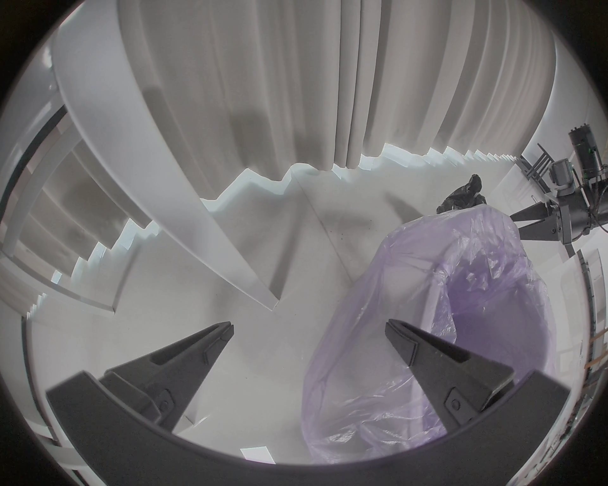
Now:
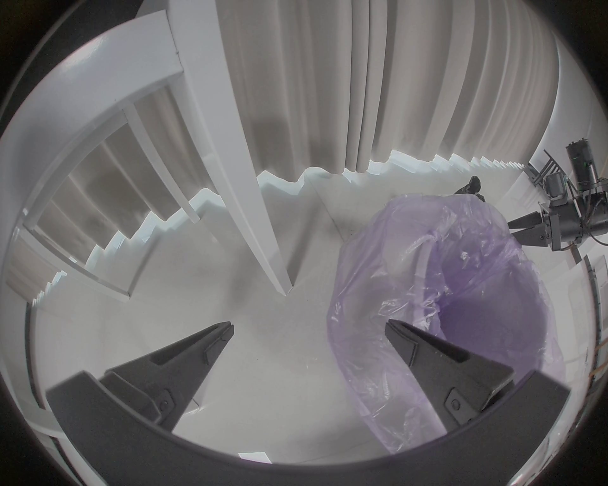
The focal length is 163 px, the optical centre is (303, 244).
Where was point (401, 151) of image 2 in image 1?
[394, 145]
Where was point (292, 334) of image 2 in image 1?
[280, 350]
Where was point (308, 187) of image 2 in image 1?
[294, 186]
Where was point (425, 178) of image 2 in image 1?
[419, 173]
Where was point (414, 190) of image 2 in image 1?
[408, 186]
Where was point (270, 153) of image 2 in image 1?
[251, 150]
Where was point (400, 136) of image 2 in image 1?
[393, 128]
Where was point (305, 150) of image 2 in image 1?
[290, 145]
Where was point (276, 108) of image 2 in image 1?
[255, 100]
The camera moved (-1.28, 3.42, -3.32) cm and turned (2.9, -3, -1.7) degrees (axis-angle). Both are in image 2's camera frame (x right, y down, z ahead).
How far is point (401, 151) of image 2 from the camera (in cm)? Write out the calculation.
Same point in image 1: (394, 145)
Lens distortion: too large to triangulate
Depth ≈ 58.6 cm
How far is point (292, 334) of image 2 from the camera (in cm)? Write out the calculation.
Same point in image 1: (280, 350)
Lens distortion: too large to triangulate
Depth ≈ 29.2 cm
